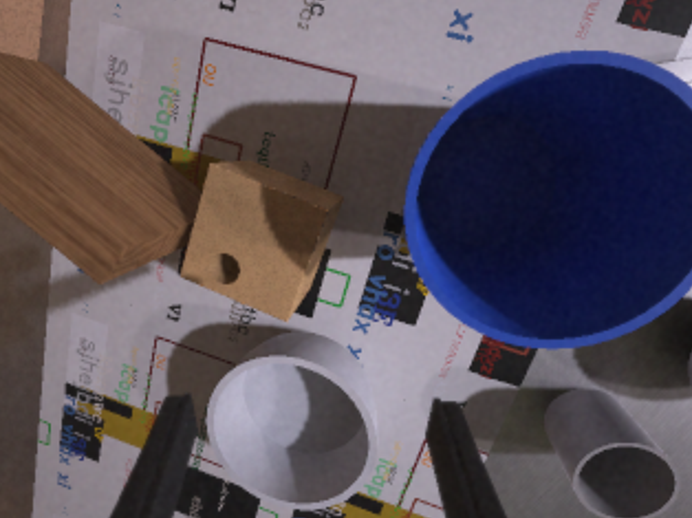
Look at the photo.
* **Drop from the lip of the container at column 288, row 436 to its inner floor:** 4 centimeters
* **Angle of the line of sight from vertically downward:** 16 deg
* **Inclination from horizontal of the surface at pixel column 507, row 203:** 0 deg
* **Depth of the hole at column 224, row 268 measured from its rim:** 2 centimeters
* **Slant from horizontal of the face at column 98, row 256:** 1 deg
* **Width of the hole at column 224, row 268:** 2 centimeters
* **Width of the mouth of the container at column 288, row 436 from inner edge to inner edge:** 10 centimeters
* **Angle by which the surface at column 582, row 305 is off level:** 89 deg
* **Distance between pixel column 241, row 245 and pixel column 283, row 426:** 16 centimeters
